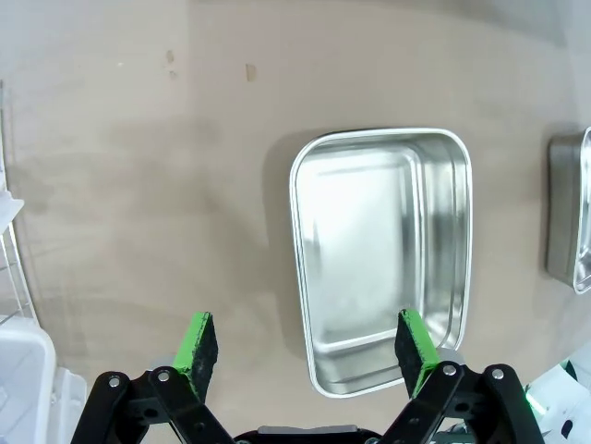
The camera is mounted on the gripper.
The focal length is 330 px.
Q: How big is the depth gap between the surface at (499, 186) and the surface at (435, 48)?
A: 3.9 cm
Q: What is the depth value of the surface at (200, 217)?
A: 22.9 cm
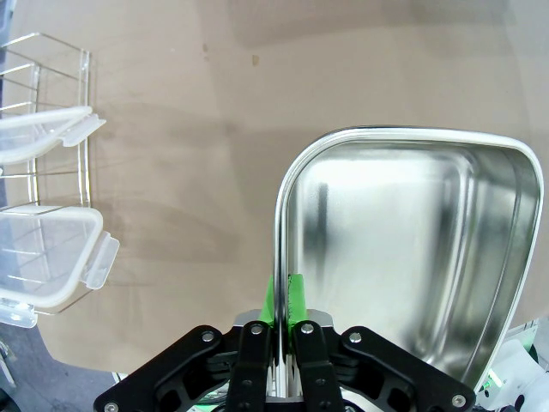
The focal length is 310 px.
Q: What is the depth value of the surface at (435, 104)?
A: 33.0 cm
